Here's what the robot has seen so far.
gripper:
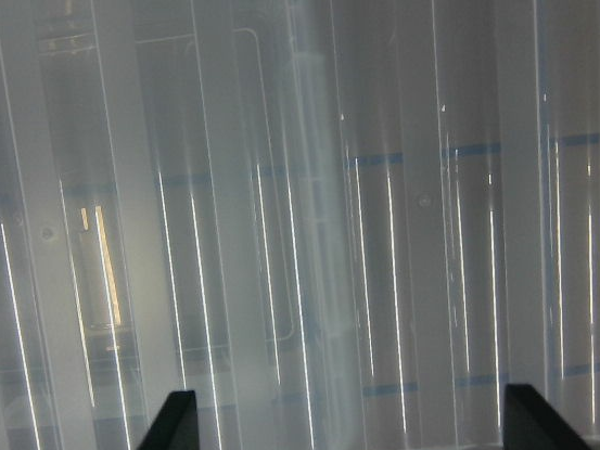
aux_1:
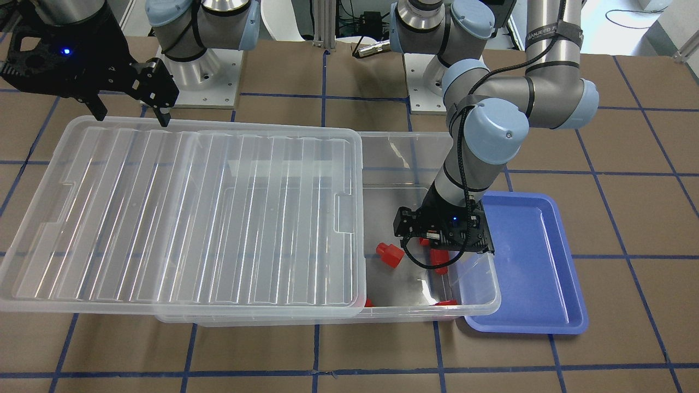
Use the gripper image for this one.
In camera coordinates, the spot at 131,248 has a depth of 34.9 cm.
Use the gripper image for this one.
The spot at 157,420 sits 12.9 cm from the camera.
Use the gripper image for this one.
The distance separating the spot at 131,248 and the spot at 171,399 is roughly 22.7 cm.
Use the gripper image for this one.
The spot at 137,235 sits 34.8 cm from the camera.
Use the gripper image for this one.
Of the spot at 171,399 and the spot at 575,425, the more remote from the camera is the spot at 575,425.
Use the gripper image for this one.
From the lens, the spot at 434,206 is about 34.4 cm away.
